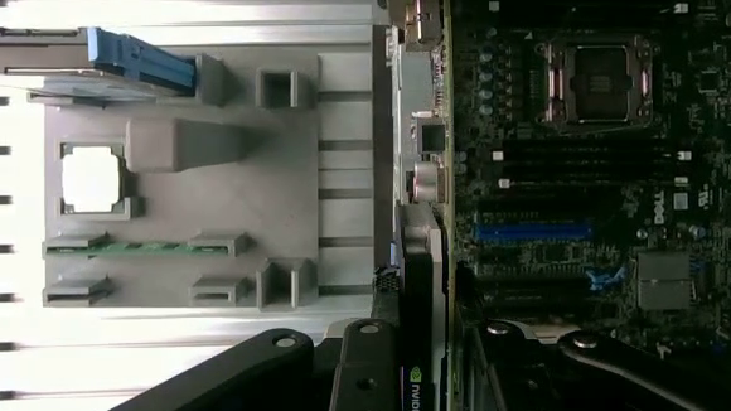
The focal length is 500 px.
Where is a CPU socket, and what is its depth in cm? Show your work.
Pixel: (600, 76)
Endpoints: (549, 83), (651, 81)
Apparent size = sqrt((651 - 549)^2 + (83 - 81)^2) = 102 px
Real size: about 8.3 cm
Depth = focal length * real size / apparent size = 500 * 8.3 / 102 = 40.7 cm
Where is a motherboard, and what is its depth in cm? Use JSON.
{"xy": [609, 111], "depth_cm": 39.3}
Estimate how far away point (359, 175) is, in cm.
41.0
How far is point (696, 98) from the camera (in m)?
0.400
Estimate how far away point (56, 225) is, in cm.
39.4
